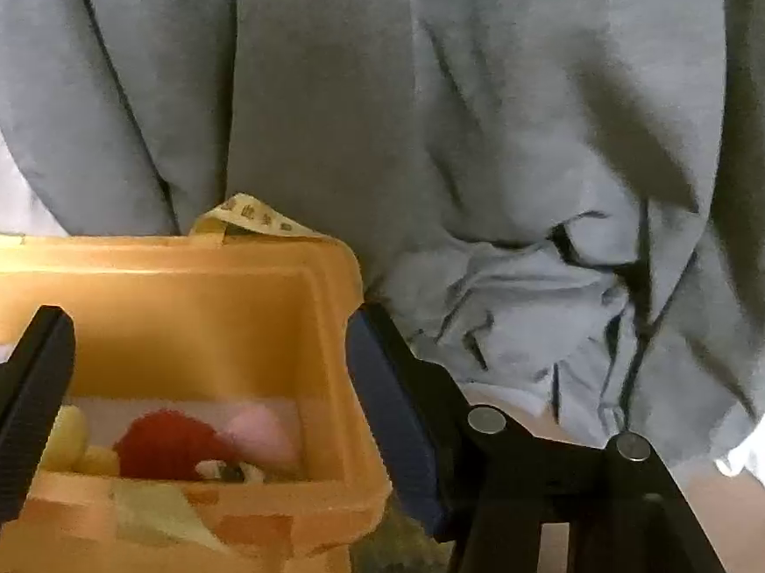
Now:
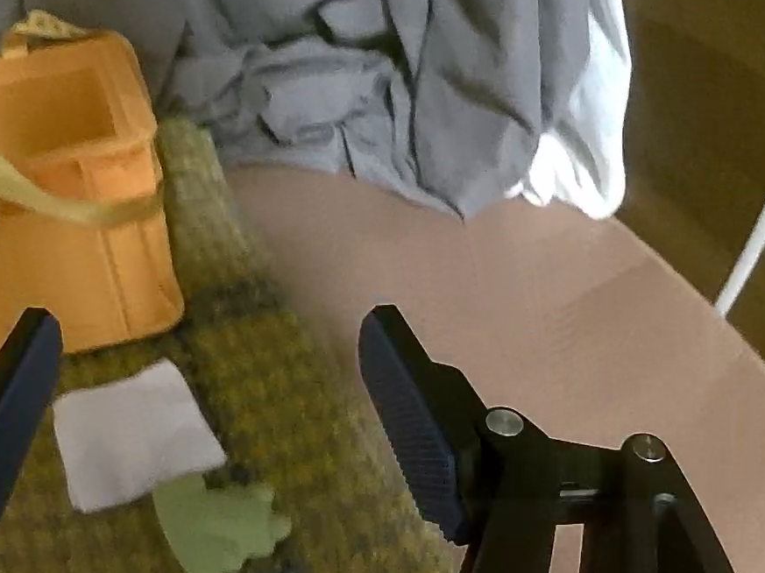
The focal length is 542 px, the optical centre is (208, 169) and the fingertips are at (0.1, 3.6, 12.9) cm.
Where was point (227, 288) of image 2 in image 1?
[400, 564]
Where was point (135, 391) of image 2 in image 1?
out of view
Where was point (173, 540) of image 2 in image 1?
out of view
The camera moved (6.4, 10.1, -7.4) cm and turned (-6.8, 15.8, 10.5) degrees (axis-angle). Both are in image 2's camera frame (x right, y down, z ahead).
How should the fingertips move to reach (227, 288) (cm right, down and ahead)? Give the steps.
Match in image 1: (400, 564)
Lens distortion: too large to triangulate
Depth ≈ 36.1 cm
Right of the camera ≈ 1.3 cm
Down from the camera ≈ 8.1 cm
From the fingertips = (right, down, depth) − fingertips = (1.3, 8.1, 36.1) − (0.1, 3.6, 12.9) = (1.2, 4.5, 23.2) cm
Between the fingers? no
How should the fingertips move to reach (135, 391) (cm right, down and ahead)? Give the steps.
Match in image 1: out of view, so can't triangulate
Depth ≈ 28.4 cm
Right of the camera ≈ -4.1 cm
Down from the camera ≈ 12.5 cm
From the fingertips = (right, down, depth) − fingertips = (-4.1, 12.5, 28.4) − (0.1, 3.6, 12.9) = (-4.2, 8.9, 15.5) cm
Between the fingers? no
